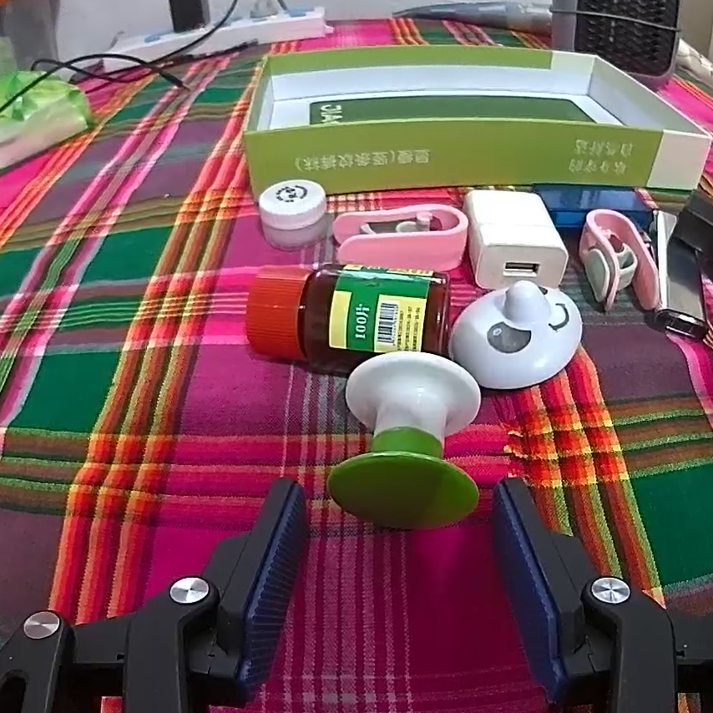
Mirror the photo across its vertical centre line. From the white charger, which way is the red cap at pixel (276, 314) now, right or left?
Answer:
right
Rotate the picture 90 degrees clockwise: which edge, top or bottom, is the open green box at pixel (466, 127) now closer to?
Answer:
bottom
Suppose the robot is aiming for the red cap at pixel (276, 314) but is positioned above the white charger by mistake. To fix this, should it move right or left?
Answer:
left
